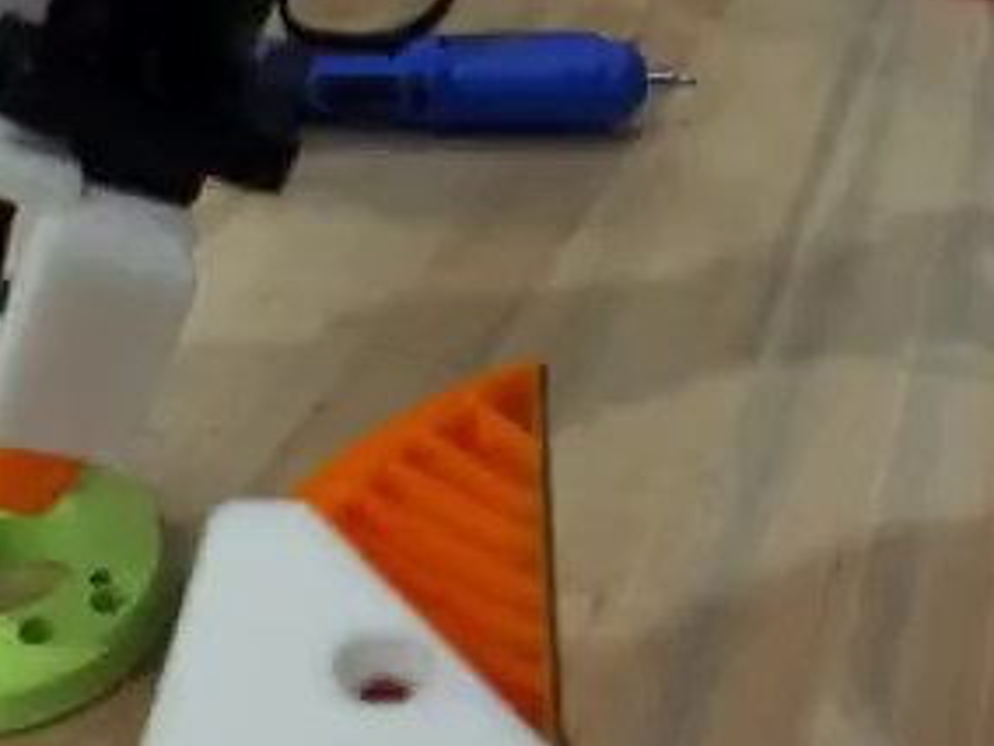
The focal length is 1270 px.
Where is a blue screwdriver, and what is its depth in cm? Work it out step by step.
Position in the image: (512, 82)
Opposite edges: (477, 36), (477, 131)
Size in pixels = 131 - 36 = 95 px
True size ~ 4.2 cm
Depth = focal length * true size / size in pixels = 1270 * 4.2 / 95 = 56.1 cm
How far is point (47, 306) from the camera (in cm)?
29.5
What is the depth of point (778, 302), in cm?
50.5
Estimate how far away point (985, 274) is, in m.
0.53
